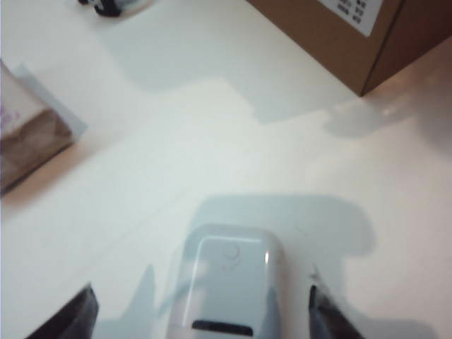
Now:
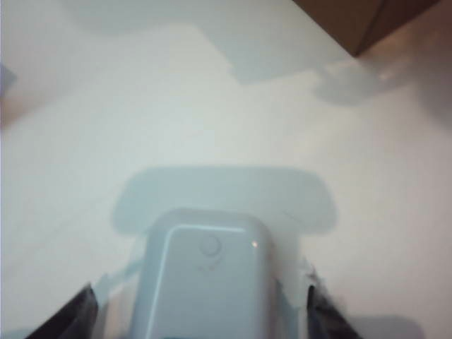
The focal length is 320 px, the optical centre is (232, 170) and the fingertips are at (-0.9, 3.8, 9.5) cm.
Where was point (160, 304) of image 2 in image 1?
[193, 295]
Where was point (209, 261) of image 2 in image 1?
[230, 263]
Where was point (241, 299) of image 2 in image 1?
[255, 293]
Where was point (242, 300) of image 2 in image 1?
[255, 294]
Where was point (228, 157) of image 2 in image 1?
[250, 182]
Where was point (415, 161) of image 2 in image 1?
[415, 186]
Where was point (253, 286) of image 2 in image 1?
[264, 284]
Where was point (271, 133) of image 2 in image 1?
[286, 163]
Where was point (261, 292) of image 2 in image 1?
[271, 289]
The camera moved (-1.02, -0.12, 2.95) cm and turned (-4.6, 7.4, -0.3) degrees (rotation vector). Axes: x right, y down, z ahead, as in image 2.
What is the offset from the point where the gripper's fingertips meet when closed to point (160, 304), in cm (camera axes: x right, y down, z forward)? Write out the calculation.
In image 1: (193, 295)
Lens distortion: small
With the camera's turn undone = (193, 295) rotated by (4.6, -7.4, 0.3) degrees = (151, 269)
Disparity in y = 269 - 304 = -35 px
Pixels from centre = 269 - 170 = 99 px
Depth = (focal length * move down - pixels from centre * move ahead) / disparity = (320 * (-0.12) - 99 * 2.95) / (-35) = (-38.4 - 292.05) / (-35) = -330.45 / (-35) = 9.4 cm
Right of the camera = (x - centre x) * depth / focal length = (160 - 232) * 9.4 / 320 = -2.1 cm
Down from the camera = (y - centre y) * depth / focal length = (304 - 170) * 9.4 / 320 = 3.9 cm
Offset = (right, down, depth) - fingertips = (-2.1, 3.9, 9.4) - (-0.9, 3.8, 9.5) = (-1.2, 0.1, -0.1) cm
Between the fingers? yes
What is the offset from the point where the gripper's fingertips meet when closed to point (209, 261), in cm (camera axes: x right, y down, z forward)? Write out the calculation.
In image 1: (230, 263)
Lens distortion: small
With the camera's turn undone = (230, 263) rotated by (4.6, -7.4, 0.3) degrees = (188, 236)
Disparity in y = 236 - 261 = -25 px
Pixels from centre = 236 - 170 = 66 px
Depth = (focal length * move down - pixels from centre * move ahead) / disparity = (320 * (-0.12) - 66 * 2.95) / (-25) = (-38.4 - 194.7) / (-25) = -233.1 / (-25) = 9.3 cm
Right of the camera = (x - centre x) * depth / focal length = (209 - 232) * 9.3 / 320 = -0.7 cm
Down from the camera = (y - centre y) * depth / focal length = (261 - 170) * 9.3 / 320 = 2.6 cm
Offset = (right, down, depth) - fingertips = (-0.7, 2.6, 9.3) - (-0.9, 3.8, 9.5) = (0.2, -1.2, -0.2) cm
Between the fingers? maybe
